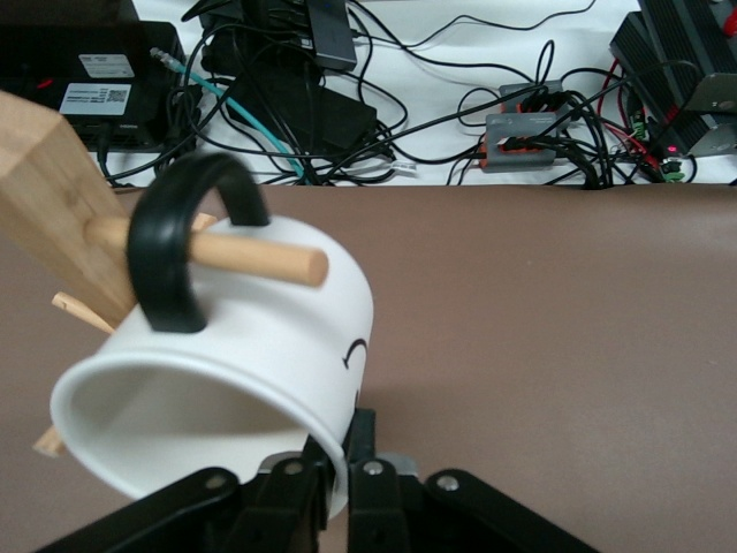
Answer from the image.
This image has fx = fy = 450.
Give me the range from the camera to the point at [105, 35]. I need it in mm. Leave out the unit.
484
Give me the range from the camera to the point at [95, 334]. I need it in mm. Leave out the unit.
434
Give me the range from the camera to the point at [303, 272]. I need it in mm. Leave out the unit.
102
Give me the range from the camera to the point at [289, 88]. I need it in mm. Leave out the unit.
562
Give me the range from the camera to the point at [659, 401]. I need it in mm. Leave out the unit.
444
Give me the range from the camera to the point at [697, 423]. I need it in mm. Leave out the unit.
436
